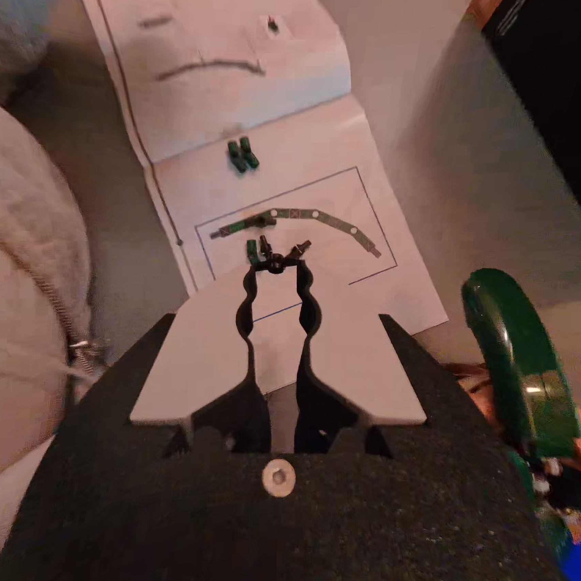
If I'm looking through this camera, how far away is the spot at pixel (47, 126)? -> about 21 centimetres
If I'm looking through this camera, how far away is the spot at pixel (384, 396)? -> about 7 centimetres
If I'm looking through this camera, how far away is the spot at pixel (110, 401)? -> about 6 centimetres
